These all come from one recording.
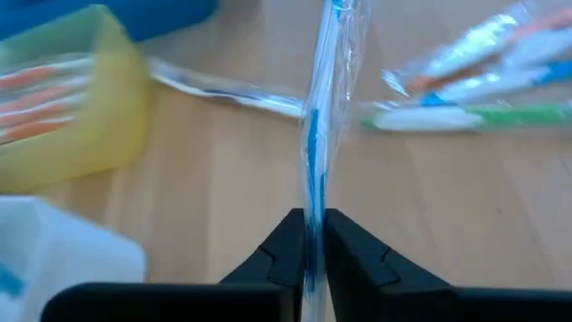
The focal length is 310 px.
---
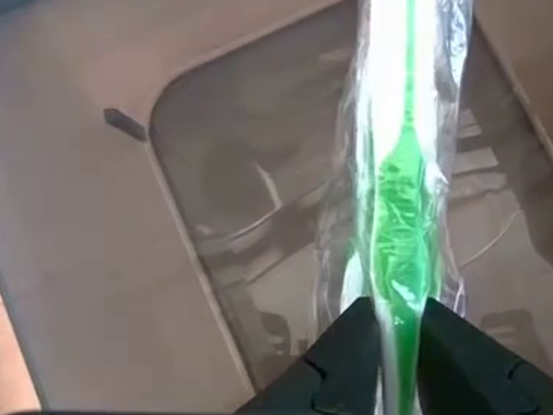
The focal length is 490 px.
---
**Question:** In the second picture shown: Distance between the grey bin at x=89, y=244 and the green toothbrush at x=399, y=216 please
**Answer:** A straight line from the grey bin at x=89, y=244 to the green toothbrush at x=399, y=216 would be 4.7 in long.

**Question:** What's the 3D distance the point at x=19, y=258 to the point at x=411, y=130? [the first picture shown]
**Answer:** The straight-line distance between the point at x=19, y=258 and the point at x=411, y=130 is 12.1 in.

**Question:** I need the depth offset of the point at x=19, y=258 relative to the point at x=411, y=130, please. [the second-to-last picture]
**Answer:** Relative to the point at x=411, y=130, the point at x=19, y=258 is further back by 1.7 in.

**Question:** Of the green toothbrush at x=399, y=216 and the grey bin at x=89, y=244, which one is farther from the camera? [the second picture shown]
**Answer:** Out of the grey bin at x=89, y=244 and the green toothbrush at x=399, y=216, the one further from the camera is the grey bin.

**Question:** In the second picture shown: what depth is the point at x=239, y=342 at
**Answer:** In camera coordinates, the point at x=239, y=342 has a depth of 6.3 in.

